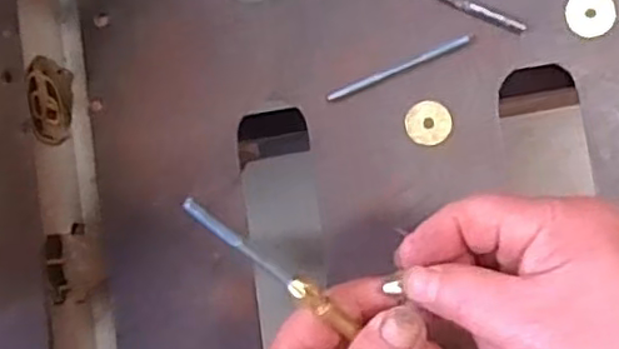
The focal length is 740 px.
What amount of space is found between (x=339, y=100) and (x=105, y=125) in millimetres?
139

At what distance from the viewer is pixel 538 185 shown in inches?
16.30

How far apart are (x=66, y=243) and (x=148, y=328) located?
23.9 cm

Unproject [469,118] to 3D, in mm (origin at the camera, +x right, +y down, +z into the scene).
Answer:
(88, -31, 414)

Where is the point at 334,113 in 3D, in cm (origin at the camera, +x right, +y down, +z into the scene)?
(1.4, -3.5, 41.7)

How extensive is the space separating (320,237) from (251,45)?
4.61 inches

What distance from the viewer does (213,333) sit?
1.378 ft

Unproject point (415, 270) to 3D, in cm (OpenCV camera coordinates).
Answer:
(4.2, 3.8, 29.9)

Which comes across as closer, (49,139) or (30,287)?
(30,287)

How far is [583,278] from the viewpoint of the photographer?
26.5cm

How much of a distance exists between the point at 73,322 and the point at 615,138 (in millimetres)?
439

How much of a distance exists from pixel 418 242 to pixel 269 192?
0.428 ft

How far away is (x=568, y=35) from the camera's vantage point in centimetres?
40.8

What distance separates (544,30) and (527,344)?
202 millimetres

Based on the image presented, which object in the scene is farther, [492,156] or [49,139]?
[49,139]

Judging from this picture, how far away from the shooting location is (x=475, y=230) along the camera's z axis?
0.295m

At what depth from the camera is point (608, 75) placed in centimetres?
40.9

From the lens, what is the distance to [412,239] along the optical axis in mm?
306

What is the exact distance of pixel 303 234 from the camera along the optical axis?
1.357ft

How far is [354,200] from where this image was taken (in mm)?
417
